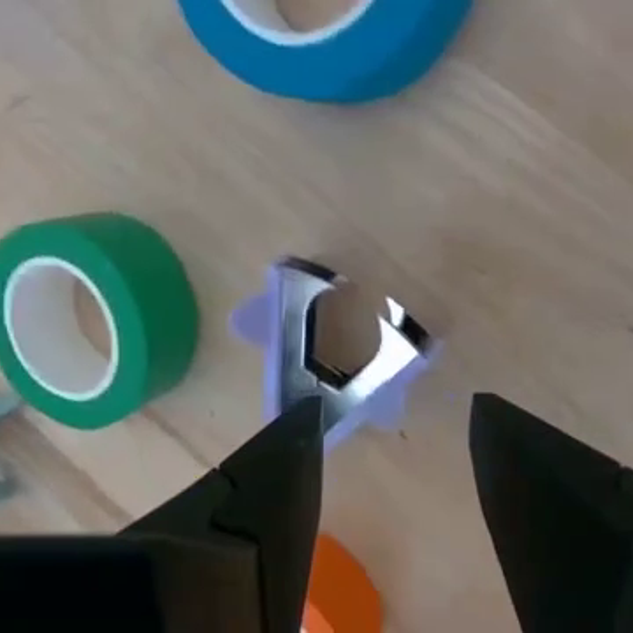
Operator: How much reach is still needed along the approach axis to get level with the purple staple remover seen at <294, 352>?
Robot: Approx. 36 millimeters
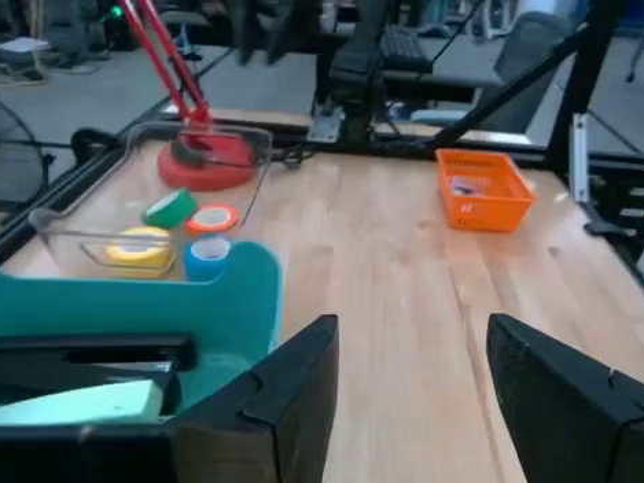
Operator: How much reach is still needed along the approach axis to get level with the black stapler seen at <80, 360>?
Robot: Approx. 197 millimeters
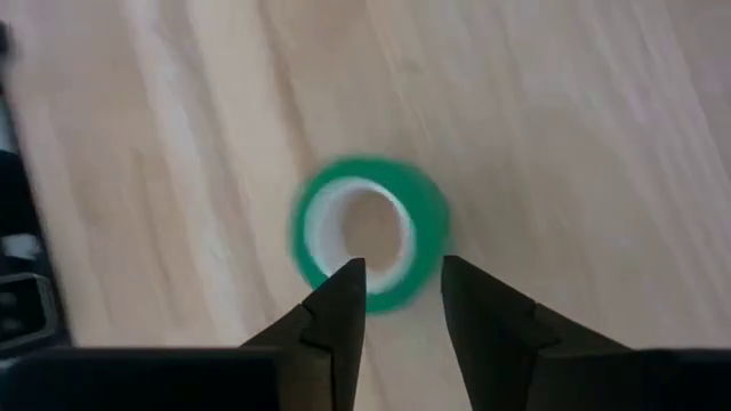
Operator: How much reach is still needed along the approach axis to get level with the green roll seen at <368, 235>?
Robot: Approx. 60 millimeters
